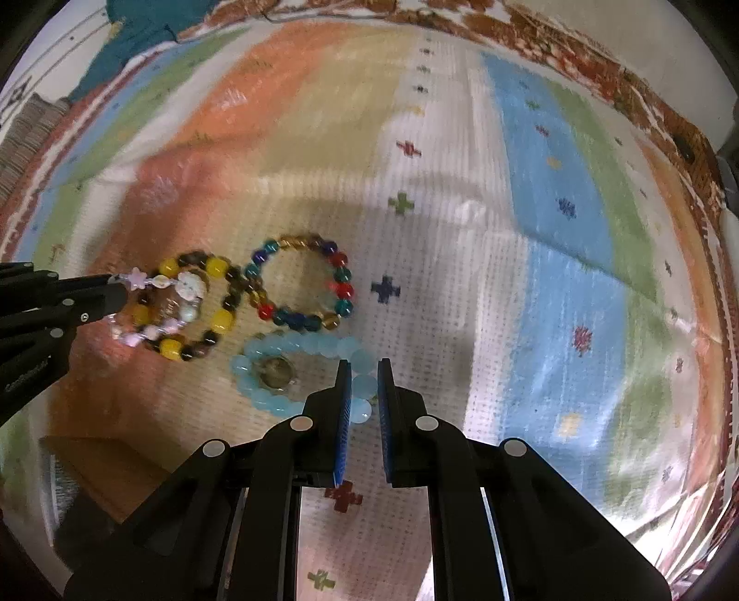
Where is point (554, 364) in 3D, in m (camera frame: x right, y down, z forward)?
(0.116, 0.039, 0.147)

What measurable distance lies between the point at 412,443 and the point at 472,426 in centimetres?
7.8

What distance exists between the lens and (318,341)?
0.14 meters

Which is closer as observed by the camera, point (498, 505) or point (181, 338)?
point (498, 505)

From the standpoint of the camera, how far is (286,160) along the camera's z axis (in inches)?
7.08

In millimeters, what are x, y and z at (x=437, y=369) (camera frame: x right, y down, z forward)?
(36, 35, 143)

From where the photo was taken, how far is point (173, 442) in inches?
4.81

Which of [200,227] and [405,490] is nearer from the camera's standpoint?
[405,490]

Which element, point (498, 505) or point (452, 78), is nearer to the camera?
point (498, 505)

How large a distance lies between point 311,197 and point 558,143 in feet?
0.89

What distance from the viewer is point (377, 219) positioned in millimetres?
168

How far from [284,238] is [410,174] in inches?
3.72

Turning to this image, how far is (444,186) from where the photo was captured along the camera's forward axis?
175 millimetres

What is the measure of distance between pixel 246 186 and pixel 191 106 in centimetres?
17.3

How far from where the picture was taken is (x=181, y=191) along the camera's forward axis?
0.17 metres

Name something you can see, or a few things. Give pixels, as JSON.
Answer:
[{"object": "light blue bracelet", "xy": [277, 345]}, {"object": "multicoloured glass-bead bracelet", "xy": [300, 282]}, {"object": "small dark ring", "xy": [276, 372]}]

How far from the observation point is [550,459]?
130 millimetres

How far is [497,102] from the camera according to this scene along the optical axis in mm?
231
